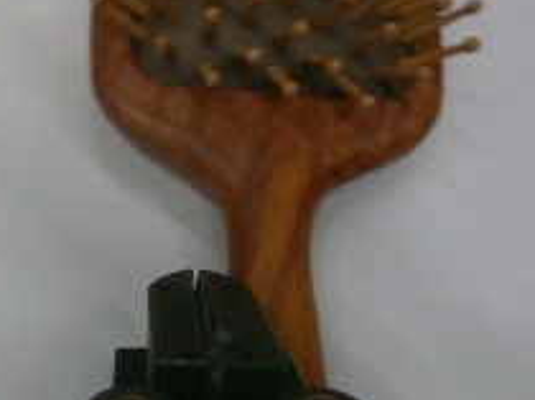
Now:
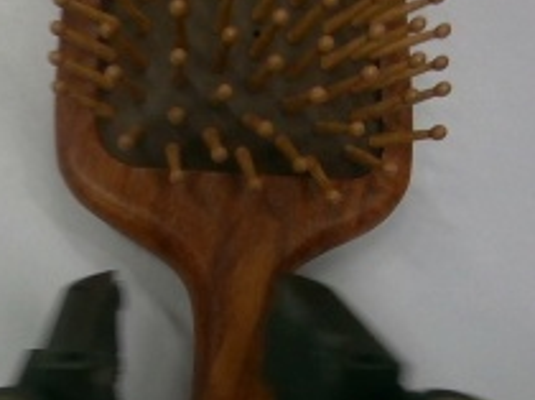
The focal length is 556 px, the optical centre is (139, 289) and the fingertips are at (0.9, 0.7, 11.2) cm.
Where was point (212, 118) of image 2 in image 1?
[247, 37]
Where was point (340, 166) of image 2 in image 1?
[373, 88]
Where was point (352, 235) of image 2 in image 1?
[386, 160]
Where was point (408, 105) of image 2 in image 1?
[436, 29]
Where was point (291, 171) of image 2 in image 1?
[325, 92]
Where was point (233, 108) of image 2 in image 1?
[267, 27]
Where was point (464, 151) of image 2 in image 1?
[495, 81]
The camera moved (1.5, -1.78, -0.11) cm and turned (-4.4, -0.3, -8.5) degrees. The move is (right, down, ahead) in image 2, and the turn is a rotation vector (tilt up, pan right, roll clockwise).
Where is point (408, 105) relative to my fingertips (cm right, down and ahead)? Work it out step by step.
Match in image 1: (436, 29)
Lens distortion: small
With the camera's turn undone = (436, 29) rotated by (4.4, 0.3, 8.5) degrees = (491, 24)
Disparity in x = 491 - 408 = 83 px
Pixels from centre = 491 - 139 = 352 px
Depth = (focal length × move right - pixels from centre × move ahead) / disparity = (556 × 1.5 - 352 × (-0.11)) / 83 = (834 - (-38.72)) / 83 = 872.72 / 83 = 10.5 cm
Right of the camera = (x - centre x) × depth / focal length = (408 - 139) × 10.5 / 556 = 5.1 cm
Down from the camera = (y - centre y) × depth / focal length = (105 - 289) × 10.5 / 556 = -3.5 cm
From the fingertips = (right, down, depth) - fingertips = (5.1, -3.5, 10.5) - (0.9, 0.7, 11.2) = (4.2, -4.2, -0.7) cm
Between the fingers? no
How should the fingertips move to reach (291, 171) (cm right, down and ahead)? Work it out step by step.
Match in image 1: (325, 92)
Lens distortion: small
With the camera's turn undone = (325, 92) rotated by (4.4, 0.3, 8.5) degrees = (365, 73)
Disparity in y = 73 - 171 = -98 px
Pixels from centre = 73 - 289 = -216 px
Depth = (focal length × move down - pixels from centre × move ahead) / disparity = (556 × (-1.78) - (-216) × (-0.11)) / (-98) = (-989.68 - 23.76) / (-98) = -1013.44 / (-98) = 10.3 cm
Right of the camera = (x - centre x) × depth / focal length = (291 - 139) × 10.3 / 556 = 2.8 cm
Down from the camera = (y - centre y) × depth / focal length = (171 - 289) × 10.3 / 556 = -2.2 cm
From the fingertips = (right, down, depth) - fingertips = (2.8, -2.2, 10.3) - (0.9, 0.7, 11.2) = (1.9, -2.9, -0.9) cm
Between the fingers? no
